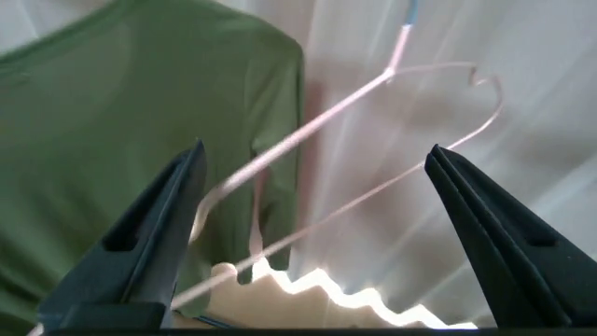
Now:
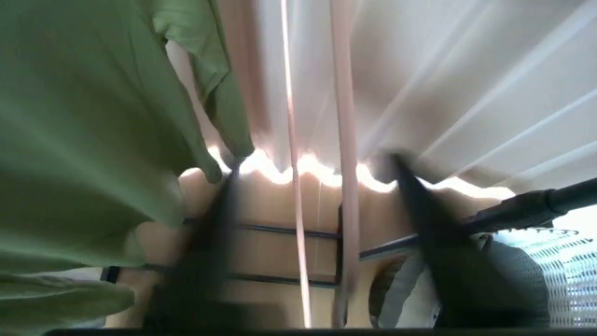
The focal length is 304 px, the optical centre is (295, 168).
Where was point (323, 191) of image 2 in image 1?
[331, 308]
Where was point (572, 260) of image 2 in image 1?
out of view
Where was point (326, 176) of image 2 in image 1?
[335, 293]
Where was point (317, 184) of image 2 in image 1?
[326, 299]
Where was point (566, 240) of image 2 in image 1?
out of view
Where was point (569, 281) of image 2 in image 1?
out of view
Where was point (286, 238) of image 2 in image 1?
out of view
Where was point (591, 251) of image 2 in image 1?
out of view
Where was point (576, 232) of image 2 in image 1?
out of view
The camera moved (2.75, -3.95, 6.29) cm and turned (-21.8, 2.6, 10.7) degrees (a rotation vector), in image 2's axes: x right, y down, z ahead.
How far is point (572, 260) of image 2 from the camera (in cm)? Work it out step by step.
Same point in image 1: out of view, so can't triangulate
Estimated depth ≈ 67.3 cm
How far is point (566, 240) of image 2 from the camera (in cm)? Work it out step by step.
Same point in image 1: out of view, so can't triangulate
Estimated depth ≈ 65.5 cm
